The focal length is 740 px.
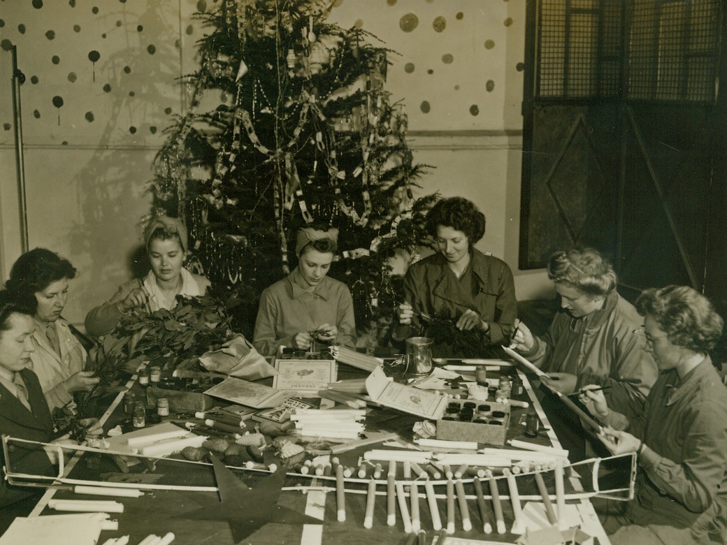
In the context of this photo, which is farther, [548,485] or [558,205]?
[558,205]

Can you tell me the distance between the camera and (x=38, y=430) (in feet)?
9.51

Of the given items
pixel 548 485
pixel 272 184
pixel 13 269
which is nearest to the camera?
pixel 548 485

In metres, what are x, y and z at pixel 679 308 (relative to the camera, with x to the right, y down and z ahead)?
(1.19, 0.14, 2.82)

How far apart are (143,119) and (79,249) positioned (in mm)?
1117

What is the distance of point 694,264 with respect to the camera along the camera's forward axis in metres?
3.92

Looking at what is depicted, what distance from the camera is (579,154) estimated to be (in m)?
5.55

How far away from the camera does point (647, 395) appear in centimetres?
307

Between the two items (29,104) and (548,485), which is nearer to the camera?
(548,485)

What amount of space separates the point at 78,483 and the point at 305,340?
149cm

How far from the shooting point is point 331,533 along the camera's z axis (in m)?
2.31

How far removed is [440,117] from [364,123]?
26.7 inches

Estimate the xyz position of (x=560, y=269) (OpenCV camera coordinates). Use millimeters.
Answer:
(920, -15, 3482)

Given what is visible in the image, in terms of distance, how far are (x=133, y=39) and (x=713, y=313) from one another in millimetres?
4421

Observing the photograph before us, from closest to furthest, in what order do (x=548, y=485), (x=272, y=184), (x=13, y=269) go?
(x=548, y=485) < (x=13, y=269) < (x=272, y=184)

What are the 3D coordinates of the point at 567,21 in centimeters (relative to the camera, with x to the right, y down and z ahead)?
(136, -168, 500)

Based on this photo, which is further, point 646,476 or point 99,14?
point 99,14

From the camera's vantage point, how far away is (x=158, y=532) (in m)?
2.31

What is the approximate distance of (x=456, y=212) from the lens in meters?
4.38

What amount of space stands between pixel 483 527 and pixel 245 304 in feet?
10.1

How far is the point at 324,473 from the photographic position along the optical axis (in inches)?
101

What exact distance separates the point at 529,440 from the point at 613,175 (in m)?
2.96

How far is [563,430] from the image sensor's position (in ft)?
11.2
